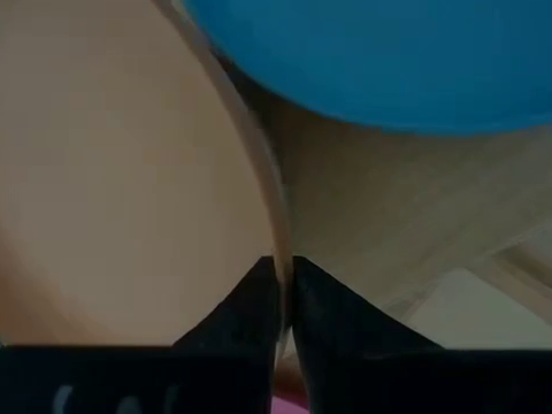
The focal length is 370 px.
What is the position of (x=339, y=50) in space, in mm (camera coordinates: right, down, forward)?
(19, -47, 112)

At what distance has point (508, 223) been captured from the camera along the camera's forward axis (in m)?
0.117

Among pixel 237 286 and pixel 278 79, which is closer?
pixel 237 286

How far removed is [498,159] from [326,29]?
0.215 feet

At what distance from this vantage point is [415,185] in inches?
5.00

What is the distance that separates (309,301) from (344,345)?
0.78 inches

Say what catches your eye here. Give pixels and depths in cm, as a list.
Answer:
- blue plate [404, 58]: 10.8 cm

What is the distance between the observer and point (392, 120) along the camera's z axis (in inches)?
3.91

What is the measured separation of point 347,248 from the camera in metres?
0.140

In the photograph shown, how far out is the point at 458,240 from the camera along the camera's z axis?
0.124 metres

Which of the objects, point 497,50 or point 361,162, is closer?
point 497,50

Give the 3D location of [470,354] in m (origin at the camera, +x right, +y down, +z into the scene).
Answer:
(0.019, 0.014, 0.036)

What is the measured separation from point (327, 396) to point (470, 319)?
0.113 metres

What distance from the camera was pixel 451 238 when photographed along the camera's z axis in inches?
4.89

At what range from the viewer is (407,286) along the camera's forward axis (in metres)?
0.132

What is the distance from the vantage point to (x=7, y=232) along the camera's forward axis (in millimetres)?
182

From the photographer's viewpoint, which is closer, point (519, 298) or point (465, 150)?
point (465, 150)

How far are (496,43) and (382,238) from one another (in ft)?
0.219
